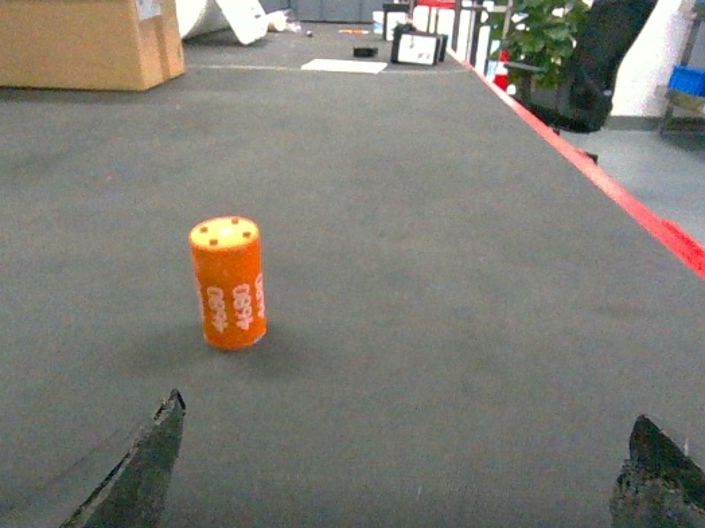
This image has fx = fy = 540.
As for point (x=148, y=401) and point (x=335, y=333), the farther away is point (x=335, y=333).
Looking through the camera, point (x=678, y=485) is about 8.3 centimeters away.
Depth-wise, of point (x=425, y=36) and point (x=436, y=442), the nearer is point (x=436, y=442).
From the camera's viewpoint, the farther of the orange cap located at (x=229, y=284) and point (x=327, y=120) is point (x=327, y=120).
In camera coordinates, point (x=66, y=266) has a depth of 47.0 centimeters.
